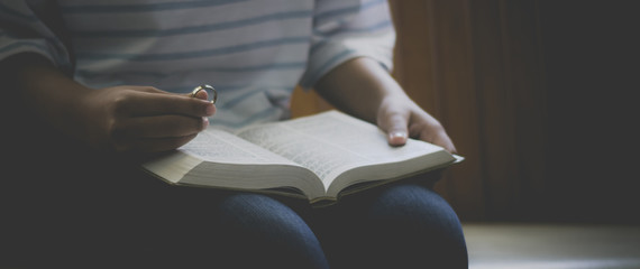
The physical length of the open book comes to roughly 28.0cm.
The open book lies at roughly 59.3cm from the camera.
